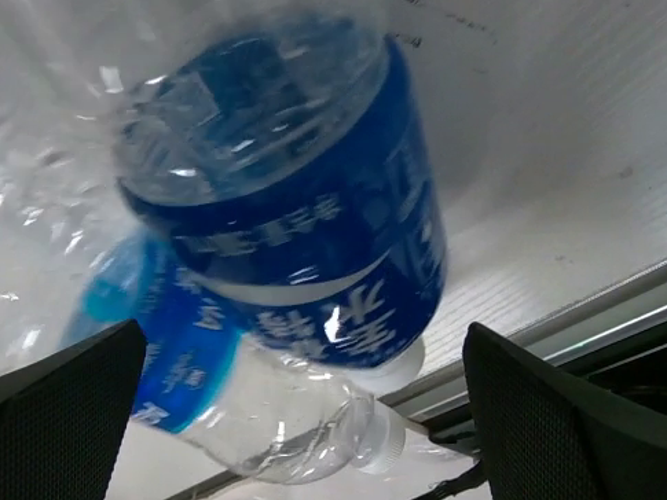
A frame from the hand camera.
Could you estimate how far the surface at (477, 63) is from the camera? Answer in cm. Approx. 13.7 cm
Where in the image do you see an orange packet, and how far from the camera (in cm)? No orange packet in view
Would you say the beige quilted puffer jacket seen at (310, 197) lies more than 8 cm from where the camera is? Not in frame
Point to a blue-labelled bottle, then give the depth in cm. (297, 223), 11.4 cm
